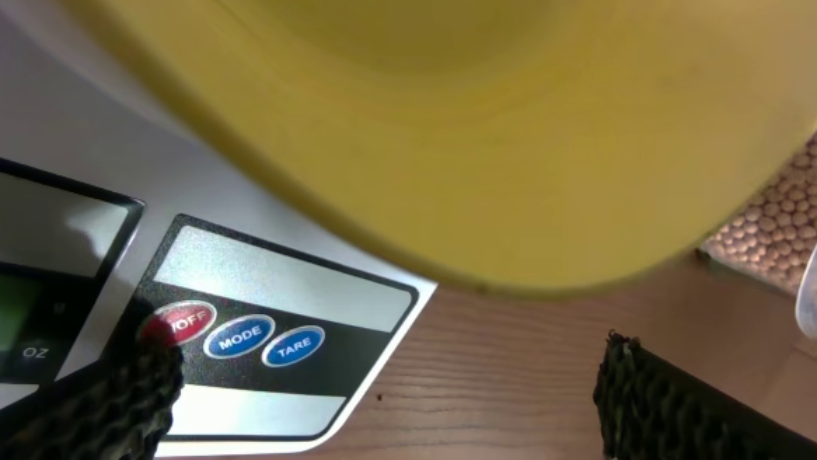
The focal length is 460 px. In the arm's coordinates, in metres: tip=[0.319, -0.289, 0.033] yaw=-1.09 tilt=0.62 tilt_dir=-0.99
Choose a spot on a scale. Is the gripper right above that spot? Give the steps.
Scale: pixel (108, 227)
Going straight down, the gripper lands at: (331, 313)
Offset right in the picture ~ -0.042 m
Offset up in the picture ~ 0.034 m
Picture right, in the arm's axes = (cos(yaw), sin(yaw)) = (cos(-1.09), sin(-1.09)) = (0.462, -0.887)
Picture up, in the arm's axes = (-sin(yaw), cos(yaw)) = (0.887, 0.462)
Move = offset right * picture right + offset up * picture up = -0.042 * (0.462, -0.887) + 0.034 * (0.887, 0.462) = (0.011, 0.053) m
New position = tip + move = (0.319, -0.289) + (0.011, 0.053) = (0.330, -0.236) m
Length of the move = sqrt(0.011**2 + 0.053**2) = 0.054 m
Lined up (within 0.02 m)? 0.054 >= 0.02, so no
